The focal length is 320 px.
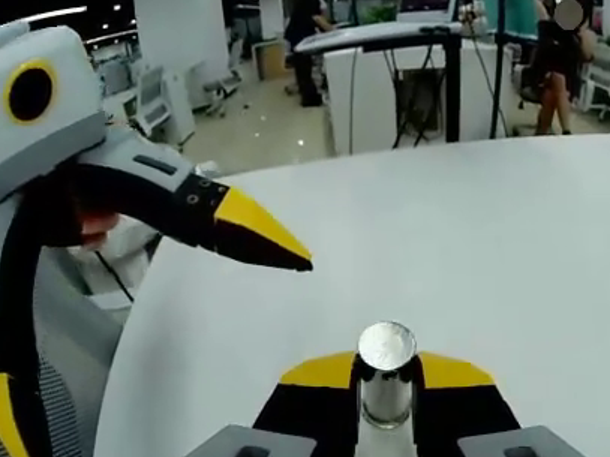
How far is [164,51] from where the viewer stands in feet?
10.790

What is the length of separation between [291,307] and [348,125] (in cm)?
180.2

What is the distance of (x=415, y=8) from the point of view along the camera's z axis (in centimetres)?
50.2

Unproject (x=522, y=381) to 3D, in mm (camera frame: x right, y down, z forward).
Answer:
(130, 101, 148)

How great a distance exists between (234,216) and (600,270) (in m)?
0.293

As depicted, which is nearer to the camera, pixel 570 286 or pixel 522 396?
pixel 522 396

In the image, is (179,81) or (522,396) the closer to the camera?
(522,396)

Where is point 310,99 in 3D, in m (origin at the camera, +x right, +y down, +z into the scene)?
(0.028, -1.440, 3.369)

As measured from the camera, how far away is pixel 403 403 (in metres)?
0.114

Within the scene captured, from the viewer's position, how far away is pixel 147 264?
2.103ft

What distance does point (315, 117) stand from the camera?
306.2cm

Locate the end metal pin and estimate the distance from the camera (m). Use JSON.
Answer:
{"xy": [387, 364], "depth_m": 0.096}

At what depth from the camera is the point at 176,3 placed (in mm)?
2961

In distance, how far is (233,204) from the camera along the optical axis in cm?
13.8

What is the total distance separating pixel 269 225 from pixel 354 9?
463.6cm

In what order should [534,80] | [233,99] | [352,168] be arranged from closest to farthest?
[352,168] < [534,80] < [233,99]

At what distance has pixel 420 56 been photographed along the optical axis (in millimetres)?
1533

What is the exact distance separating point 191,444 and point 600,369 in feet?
0.910
